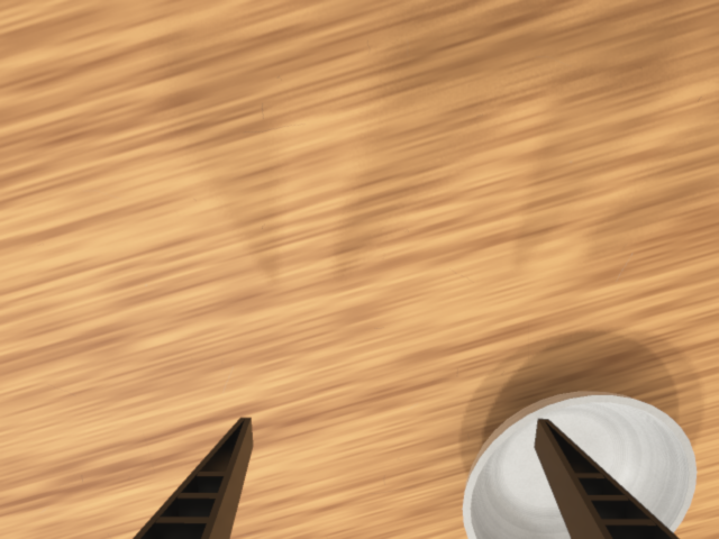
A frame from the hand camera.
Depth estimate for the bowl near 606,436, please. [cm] 23.6 cm.
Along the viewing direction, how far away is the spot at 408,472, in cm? 24.0 cm.
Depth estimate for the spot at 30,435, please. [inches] 8.7 in.
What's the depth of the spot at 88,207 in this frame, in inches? 7.6 in.
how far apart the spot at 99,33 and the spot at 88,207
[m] 0.056 m.
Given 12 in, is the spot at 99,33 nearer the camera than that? Yes.
